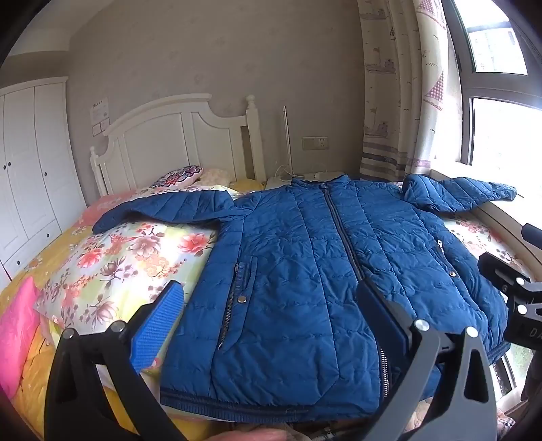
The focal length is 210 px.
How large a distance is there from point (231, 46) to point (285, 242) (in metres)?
1.357

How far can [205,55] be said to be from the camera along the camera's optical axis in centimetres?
101.6

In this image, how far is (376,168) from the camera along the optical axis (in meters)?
1.003

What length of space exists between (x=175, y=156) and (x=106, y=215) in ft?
3.139

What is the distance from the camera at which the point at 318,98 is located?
1.140 meters

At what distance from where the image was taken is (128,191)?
1.466 m

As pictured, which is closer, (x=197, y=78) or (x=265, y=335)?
(x=265, y=335)

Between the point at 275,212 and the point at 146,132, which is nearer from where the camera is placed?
the point at 275,212

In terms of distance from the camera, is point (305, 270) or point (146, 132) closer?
point (305, 270)

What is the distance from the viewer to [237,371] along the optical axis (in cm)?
18.3

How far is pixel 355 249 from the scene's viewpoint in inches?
13.71

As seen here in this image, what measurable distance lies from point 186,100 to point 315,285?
1386mm

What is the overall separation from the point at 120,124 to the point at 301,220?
1.621m

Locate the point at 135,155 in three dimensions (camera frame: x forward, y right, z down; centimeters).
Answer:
(132.5, -104.8, -52.2)

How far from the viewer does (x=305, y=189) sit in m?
0.620

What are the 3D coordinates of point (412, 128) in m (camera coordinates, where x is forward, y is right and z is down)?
(0.588, 0.530, -0.350)

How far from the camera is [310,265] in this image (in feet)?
1.065

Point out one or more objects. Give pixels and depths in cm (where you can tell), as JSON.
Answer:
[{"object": "flowery pillow", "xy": [128, 261], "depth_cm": 35.3}, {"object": "white headboard", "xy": [176, 142], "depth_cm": 127.9}, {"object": "bed", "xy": [44, 265]}]
